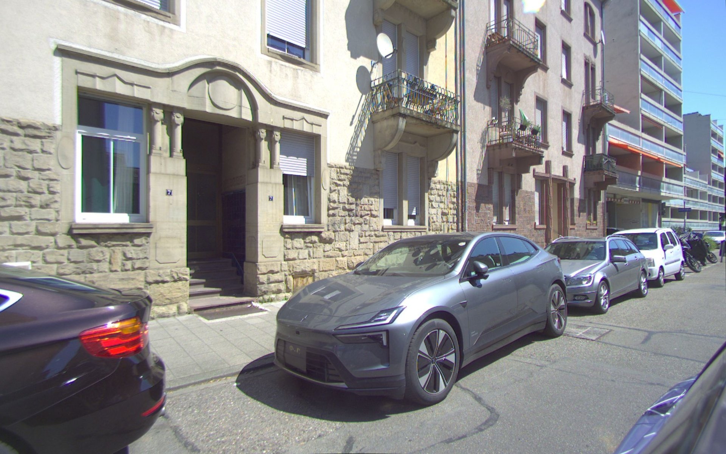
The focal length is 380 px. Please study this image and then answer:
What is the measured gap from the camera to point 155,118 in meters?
6.59

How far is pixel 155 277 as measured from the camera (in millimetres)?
6397

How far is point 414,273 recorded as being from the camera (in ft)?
18.5

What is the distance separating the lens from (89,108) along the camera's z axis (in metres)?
6.47

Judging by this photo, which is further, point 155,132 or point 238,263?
point 238,263

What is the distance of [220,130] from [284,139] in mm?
2009

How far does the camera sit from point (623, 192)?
28.9m

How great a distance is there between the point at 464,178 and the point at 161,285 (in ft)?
31.9

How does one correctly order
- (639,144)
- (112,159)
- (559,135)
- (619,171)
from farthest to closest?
(639,144) > (619,171) > (559,135) > (112,159)

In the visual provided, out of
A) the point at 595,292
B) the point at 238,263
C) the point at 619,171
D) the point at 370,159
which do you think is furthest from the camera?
the point at 619,171

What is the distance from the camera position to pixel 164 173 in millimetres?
6586

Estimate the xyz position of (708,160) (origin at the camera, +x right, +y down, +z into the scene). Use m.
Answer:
(60.48, -10.38, 64.85)

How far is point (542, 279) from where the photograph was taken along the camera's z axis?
5104 millimetres

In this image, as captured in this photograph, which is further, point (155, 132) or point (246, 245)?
point (246, 245)

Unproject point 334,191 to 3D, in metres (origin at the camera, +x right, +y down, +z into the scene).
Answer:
(-0.57, -0.73, 9.04)

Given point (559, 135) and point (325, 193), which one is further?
point (559, 135)

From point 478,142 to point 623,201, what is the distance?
26.9 metres

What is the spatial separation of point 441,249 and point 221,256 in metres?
5.58

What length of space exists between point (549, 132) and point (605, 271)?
12.2 metres

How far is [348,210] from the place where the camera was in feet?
30.6

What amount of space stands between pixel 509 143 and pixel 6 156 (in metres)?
13.1

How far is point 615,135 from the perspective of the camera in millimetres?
23651

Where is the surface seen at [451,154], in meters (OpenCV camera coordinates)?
(3.07, -2.16, 12.30)
